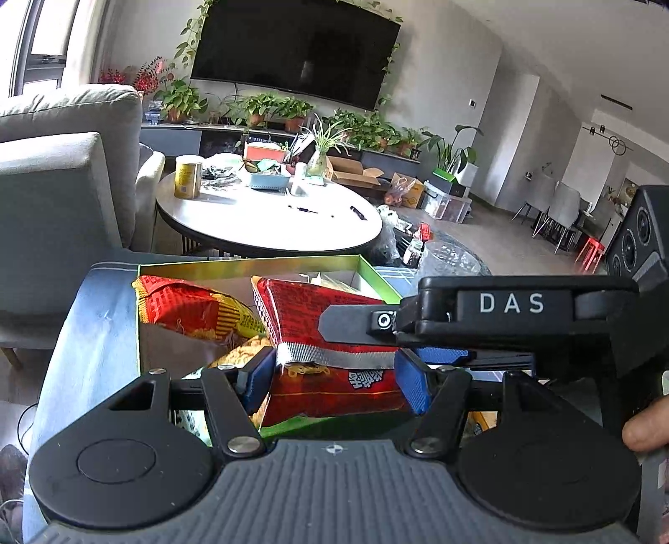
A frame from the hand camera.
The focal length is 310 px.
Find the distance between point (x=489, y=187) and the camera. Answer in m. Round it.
3.9
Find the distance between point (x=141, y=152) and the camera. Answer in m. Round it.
0.6
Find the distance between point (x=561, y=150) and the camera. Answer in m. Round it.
3.8
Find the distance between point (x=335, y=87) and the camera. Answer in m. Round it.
2.2
